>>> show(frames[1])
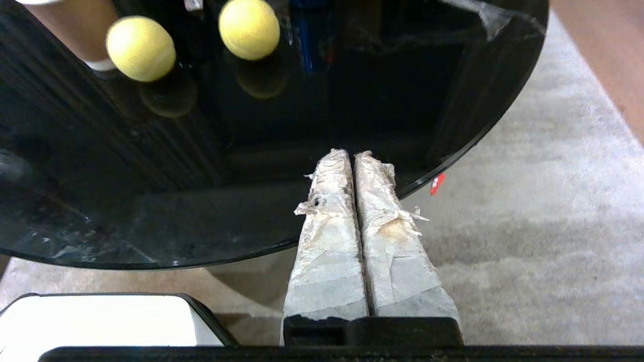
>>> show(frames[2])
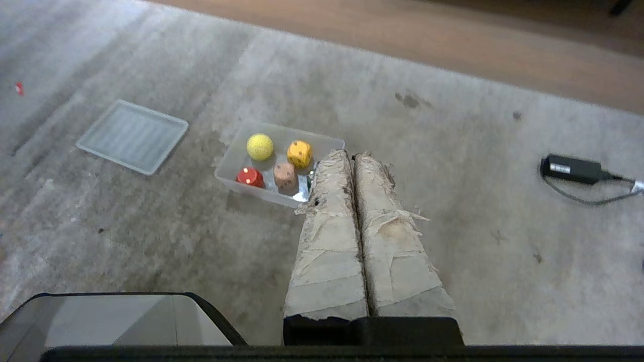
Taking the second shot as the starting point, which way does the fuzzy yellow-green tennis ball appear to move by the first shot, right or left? Left.
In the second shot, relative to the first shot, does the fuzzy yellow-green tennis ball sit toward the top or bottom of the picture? Bottom.
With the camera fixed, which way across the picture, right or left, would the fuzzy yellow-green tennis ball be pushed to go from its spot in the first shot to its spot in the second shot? Right.
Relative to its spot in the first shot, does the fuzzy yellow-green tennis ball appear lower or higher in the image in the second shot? Lower.
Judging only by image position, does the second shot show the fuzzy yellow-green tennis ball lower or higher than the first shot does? Lower.
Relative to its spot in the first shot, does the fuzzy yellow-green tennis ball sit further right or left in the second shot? Right.
